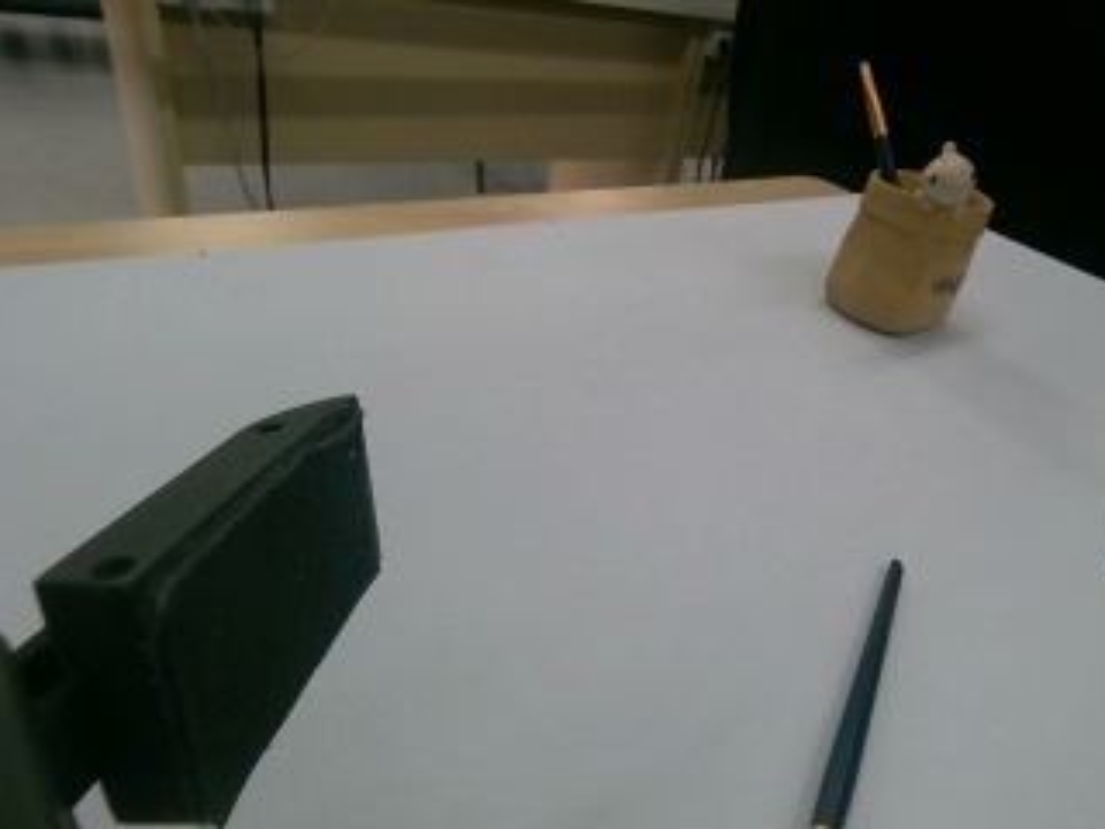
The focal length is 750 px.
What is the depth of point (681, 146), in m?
1.987
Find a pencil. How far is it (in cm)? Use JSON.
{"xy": [840, 768], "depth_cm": 18.8}
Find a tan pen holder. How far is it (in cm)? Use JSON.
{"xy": [902, 260], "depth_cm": 41.5}
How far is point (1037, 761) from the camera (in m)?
0.209
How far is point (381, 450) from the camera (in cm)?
26.8
